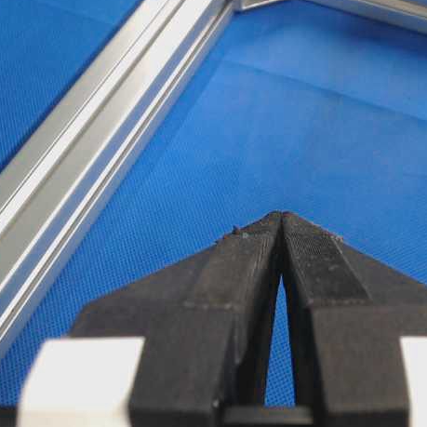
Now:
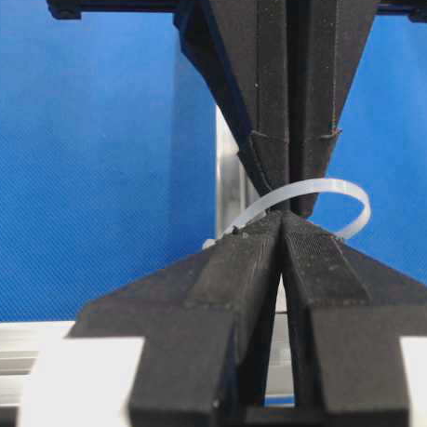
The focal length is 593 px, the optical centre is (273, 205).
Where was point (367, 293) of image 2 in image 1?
on the gripper
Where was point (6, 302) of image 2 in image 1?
out of view
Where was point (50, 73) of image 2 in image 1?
out of view
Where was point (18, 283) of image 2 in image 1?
out of view
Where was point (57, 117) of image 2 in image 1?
out of view
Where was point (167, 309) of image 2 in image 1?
on the gripper
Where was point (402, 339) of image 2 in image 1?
on the gripper
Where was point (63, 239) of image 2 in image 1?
out of view
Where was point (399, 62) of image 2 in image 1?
out of view
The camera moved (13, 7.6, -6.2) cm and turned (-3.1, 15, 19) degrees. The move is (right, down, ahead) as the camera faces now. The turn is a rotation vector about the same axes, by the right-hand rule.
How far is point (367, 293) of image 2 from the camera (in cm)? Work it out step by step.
Match in image 1: it moves with the camera, so can't triangulate
Depth: about 8.1 cm
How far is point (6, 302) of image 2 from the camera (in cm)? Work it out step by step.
Match in image 1: out of view, so can't triangulate
Depth: about 22.4 cm
